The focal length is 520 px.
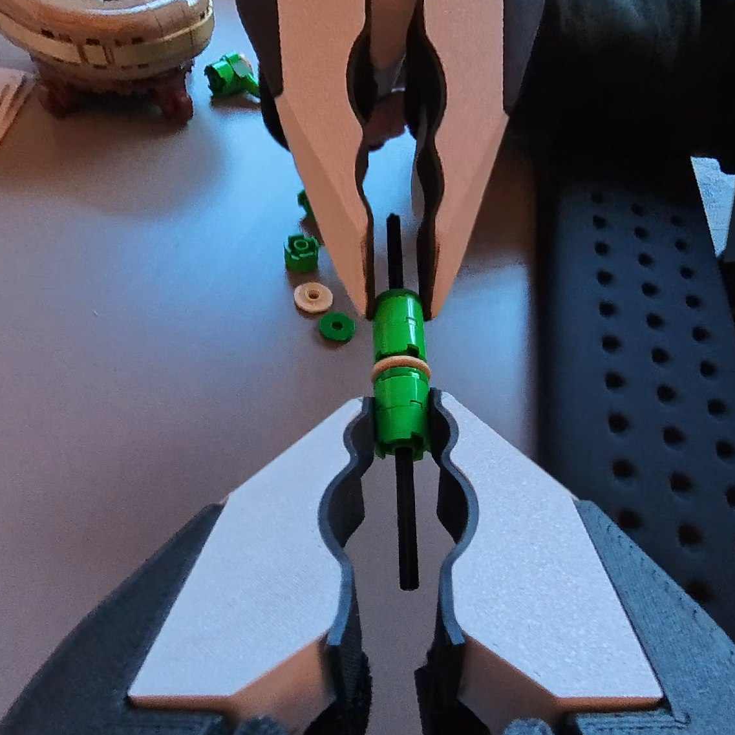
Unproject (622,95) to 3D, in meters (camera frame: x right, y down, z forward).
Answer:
(0.143, -0.147, 0.308)

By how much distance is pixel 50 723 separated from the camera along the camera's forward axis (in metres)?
0.058

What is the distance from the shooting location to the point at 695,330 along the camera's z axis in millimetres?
243

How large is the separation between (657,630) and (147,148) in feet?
1.047

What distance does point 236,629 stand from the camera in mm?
69

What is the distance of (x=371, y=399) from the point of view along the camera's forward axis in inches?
5.28

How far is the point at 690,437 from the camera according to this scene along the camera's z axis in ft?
0.657

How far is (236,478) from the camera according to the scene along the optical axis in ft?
0.628

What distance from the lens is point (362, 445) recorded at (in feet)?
0.413

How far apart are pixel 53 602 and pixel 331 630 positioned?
0.441 ft

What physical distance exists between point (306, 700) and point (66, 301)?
21.5 centimetres

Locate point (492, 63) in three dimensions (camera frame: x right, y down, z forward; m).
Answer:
(0.038, -0.088, 0.170)

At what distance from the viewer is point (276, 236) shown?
0.275 m

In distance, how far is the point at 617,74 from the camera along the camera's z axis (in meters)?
0.299

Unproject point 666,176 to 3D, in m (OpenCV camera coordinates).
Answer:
(0.179, -0.110, 0.320)
